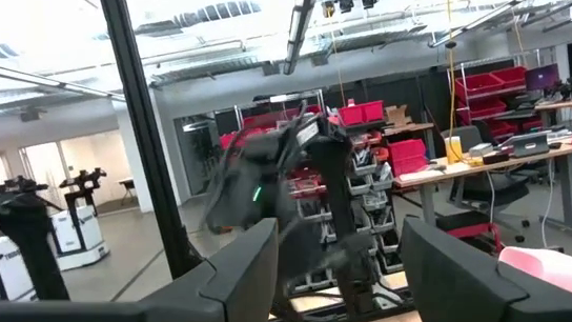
> What's the camera's distance to the spot at 259,257 (meters)?
0.08
> How far does the camera sit from the spot at 239,112 (meters)?
4.45
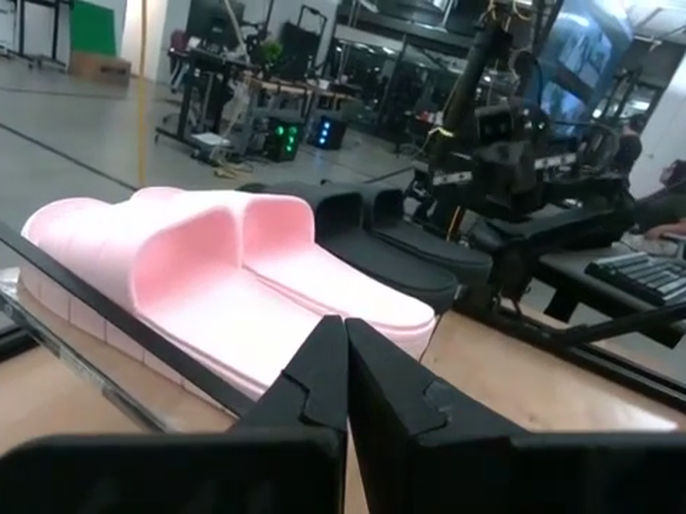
> What's the camera's distance to the spot at 106,89 (meters)?
5.61
> How far does the camera sit from the spot at 403,133 (meters)?
4.75
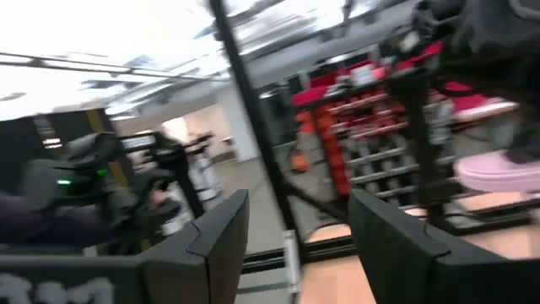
> What's the camera's distance to the spot at 488,86 (meters)?
0.32
> How far does the camera sit from the spot at 513,199 (meters)?
0.69
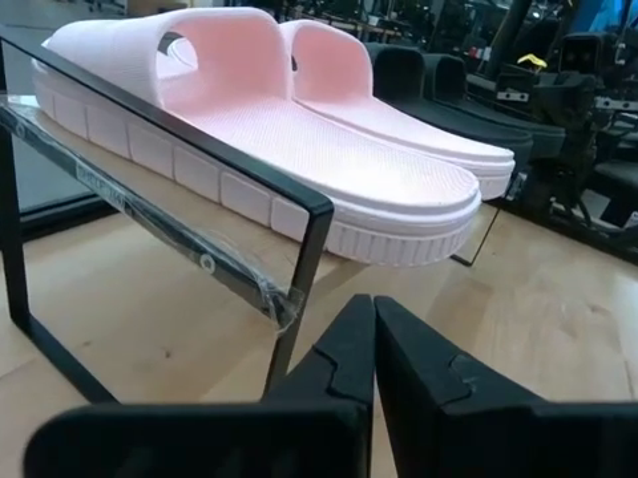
> What's the camera's distance to the spot at 101,202 (meters)?
0.42
> How far does the camera sit from the spot at 32,201 (meters)?
0.38
